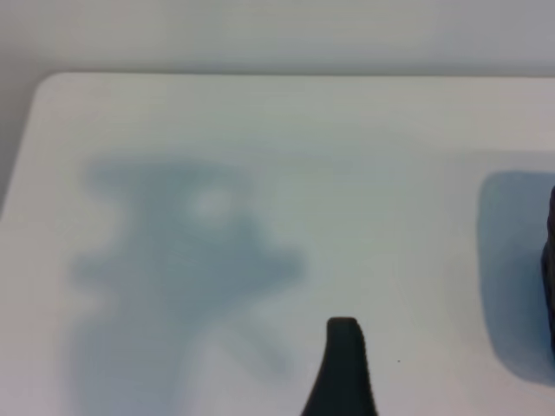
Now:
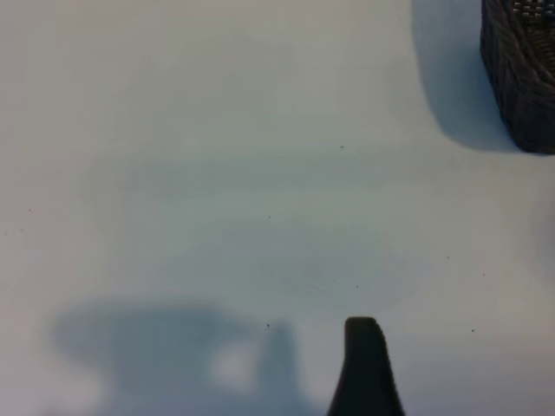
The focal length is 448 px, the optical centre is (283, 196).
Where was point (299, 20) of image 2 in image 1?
[353, 212]
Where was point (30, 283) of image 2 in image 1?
out of view
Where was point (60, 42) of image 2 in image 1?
[117, 222]
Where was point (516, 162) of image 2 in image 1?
out of view
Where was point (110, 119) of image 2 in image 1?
[162, 322]
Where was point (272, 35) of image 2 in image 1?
[325, 229]
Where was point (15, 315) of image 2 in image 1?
out of view
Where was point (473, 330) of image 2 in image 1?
out of view
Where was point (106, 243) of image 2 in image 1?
out of view
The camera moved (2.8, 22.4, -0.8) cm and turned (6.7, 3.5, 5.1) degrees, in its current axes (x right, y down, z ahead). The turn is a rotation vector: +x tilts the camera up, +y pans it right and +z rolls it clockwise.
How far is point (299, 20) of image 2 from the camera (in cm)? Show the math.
Match in image 1: (353, 212)
Lens distortion: small
Without the rotation = (353, 212) rotated by (-6.7, -3.5, -5.1) degrees = (329, 259)
Disparity in y = 259 − 20 = 239 px
Pixels from centre = 259 − 196 = 63 px
Depth = (focal length × move down − pixels from centre × move ahead) ÷ disparity = (448 × 22.4 − 63 × (-0.8)) ÷ 239 = (10035.2 − (-50.4)) ÷ 239 = 10085.6 ÷ 239 = 42.2 cm
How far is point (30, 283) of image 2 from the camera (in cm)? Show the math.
Match in image 1: out of view, so can't triangulate
Estimated depth ≈ 31.5 cm
